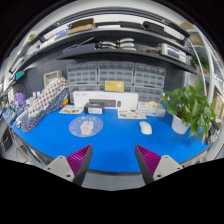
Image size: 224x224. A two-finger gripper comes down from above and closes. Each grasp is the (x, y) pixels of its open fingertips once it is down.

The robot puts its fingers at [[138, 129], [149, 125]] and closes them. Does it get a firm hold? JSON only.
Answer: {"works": true}

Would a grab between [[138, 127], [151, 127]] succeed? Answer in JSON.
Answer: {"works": true}

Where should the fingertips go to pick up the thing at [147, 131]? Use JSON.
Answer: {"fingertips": [[138, 130], [153, 132]]}

